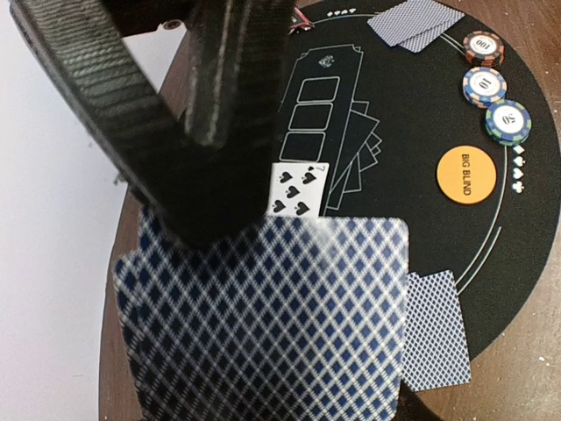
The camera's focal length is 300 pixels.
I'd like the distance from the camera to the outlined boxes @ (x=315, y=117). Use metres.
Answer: 0.292 m
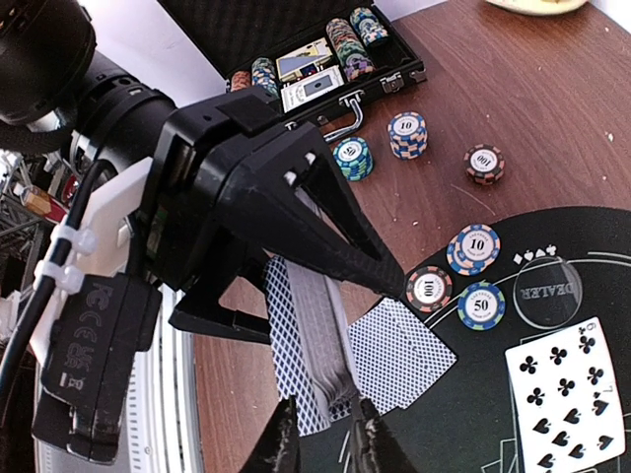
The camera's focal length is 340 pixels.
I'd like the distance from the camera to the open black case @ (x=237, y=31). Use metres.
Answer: 0.483 m
